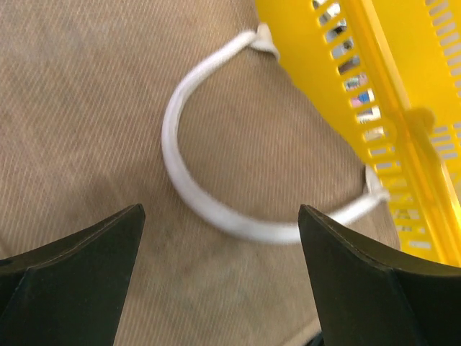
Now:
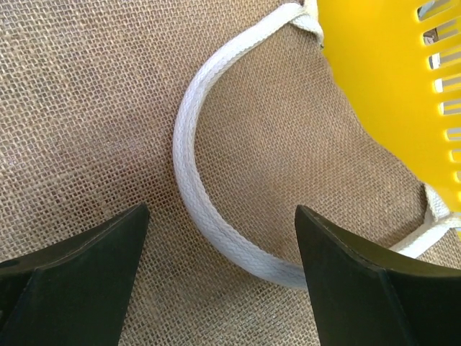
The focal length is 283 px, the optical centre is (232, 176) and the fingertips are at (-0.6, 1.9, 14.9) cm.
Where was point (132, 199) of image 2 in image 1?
[134, 182]
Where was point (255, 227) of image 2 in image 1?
[231, 198]
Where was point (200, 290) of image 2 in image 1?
[188, 248]
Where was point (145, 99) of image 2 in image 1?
[137, 106]
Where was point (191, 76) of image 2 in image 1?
[172, 89]
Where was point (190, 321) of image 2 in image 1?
[180, 272]
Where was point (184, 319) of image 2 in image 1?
[176, 271]
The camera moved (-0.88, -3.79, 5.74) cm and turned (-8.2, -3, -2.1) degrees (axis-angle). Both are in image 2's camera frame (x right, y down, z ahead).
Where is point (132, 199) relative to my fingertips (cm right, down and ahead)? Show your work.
Match in image 1: (134, 182)
Lens distortion: small
Corrected for the turn = (134, 182) rotated by (8.2, 3, 2.1) degrees = (150, 138)
Shift in y = 138 − 199 = -61 px
Pixels from centre = 138 − 176 = -38 px
Depth = (focal length × move down − pixels from centre × move ahead) ÷ shift = (283 × (-3.79) − (-38) × 5.74) ÷ (-61) = (-1072.57 − (-218.12)) ÷ (-61) = -854.45 ÷ (-61) = 14.0 cm
Right of the camera = (x − centre x) × depth ÷ focal length = (132 − 232) × 14.0 ÷ 283 = -4.9 cm
Down from the camera = (y − centre y) × depth ÷ focal length = (199 − 176) × 14.0 ÷ 283 = 1.1 cm
From the fingertips = (right, down, depth) − fingertips = (-4.9, 1.1, 14.0) − (-0.6, 1.9, 14.9) = (-4.3, -0.8, -0.9) cm
Would the fingertips close on that exact spot? maybe
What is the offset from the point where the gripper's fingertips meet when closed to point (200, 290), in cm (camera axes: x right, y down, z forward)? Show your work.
Match in image 1: (188, 248)
Lens distortion: small
Corrected for the turn = (188, 248) rotated by (8.2, 3, 2.1) degrees = (202, 204)
Shift in y = 204 − 290 = -86 px
Pixels from centre = 204 − 176 = 28 px
Depth = (focal length × move down − pixels from centre × move ahead) ÷ shift = (283 × (-3.79) − 28 × 5.74) ÷ (-86) = (-1072.57 − 160.72) ÷ (-86) = -1233.29 ÷ (-86) = 14.3 cm
Right of the camera = (x − centre x) × depth ÷ focal length = (200 − 232) × 14.3 ÷ 283 = -1.6 cm
Down from the camera = (y − centre y) × depth ÷ focal length = (290 − 176) × 14.3 ÷ 283 = 5.8 cm
From the fingertips = (right, down, depth) − fingertips = (-1.6, 5.8, 14.3) − (-0.6, 1.9, 14.9) = (-1.0, 3.9, -0.6) cm
Would the fingertips close on that exact spot? no
